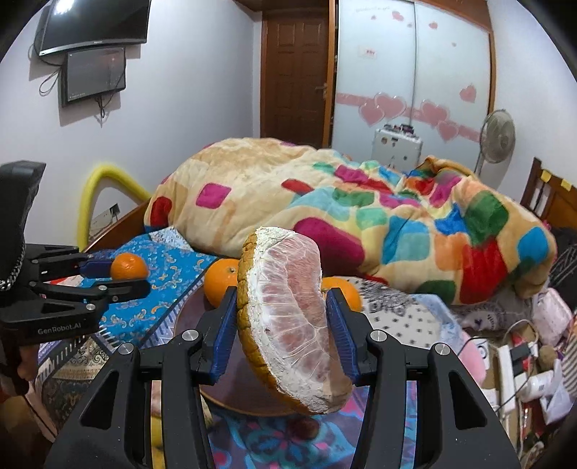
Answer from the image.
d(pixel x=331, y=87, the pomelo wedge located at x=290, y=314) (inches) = 77.6
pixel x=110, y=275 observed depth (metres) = 0.163
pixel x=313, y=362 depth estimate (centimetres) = 8.8
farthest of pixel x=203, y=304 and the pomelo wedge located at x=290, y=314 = pixel x=203, y=304
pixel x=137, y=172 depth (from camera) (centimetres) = 117.4
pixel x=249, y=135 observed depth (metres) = 2.528
